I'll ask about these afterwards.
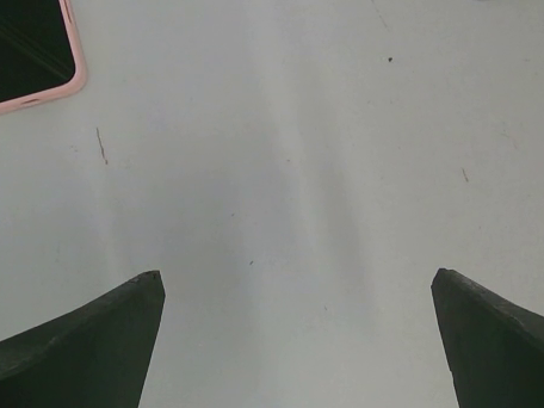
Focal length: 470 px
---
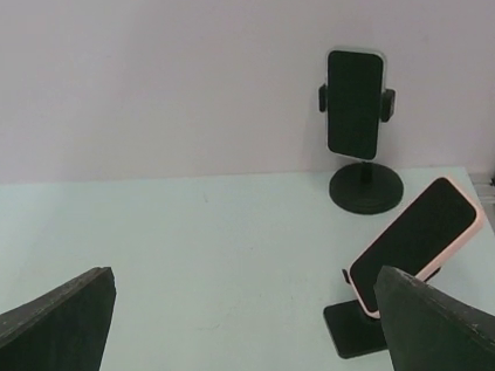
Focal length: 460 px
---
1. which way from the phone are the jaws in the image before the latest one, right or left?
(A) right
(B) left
(A)
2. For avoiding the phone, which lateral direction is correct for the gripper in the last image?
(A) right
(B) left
(B)
